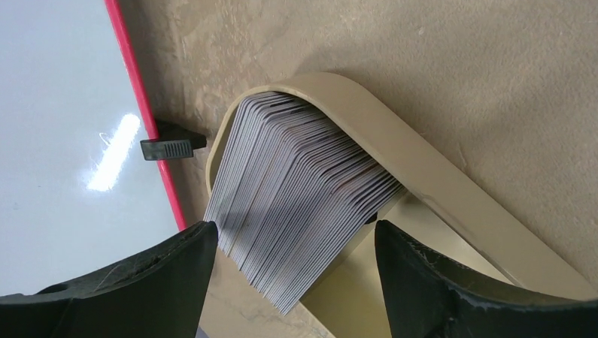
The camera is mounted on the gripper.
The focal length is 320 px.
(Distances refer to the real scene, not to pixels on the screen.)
What is the Euclidean distance between point x=521, y=207 and point x=308, y=305?
4.4 inches
Quick one: depth of point x=34, y=233?
9.5 inches
Of point x=473, y=51 and point x=174, y=132, which has the smaller depth?
point x=473, y=51
Give the depth of point x=521, y=207 relative to the camera.
5.1 inches
Camera distance of point x=308, y=305?
6.7 inches
Give me the range from the camera to point x=74, y=113.
7.9 inches
Could you tell me how far apart point x=473, y=51 and point x=34, y=233 really are?
11.8 inches
Could you estimate how far point x=478, y=166 is from the camera?
5.3 inches
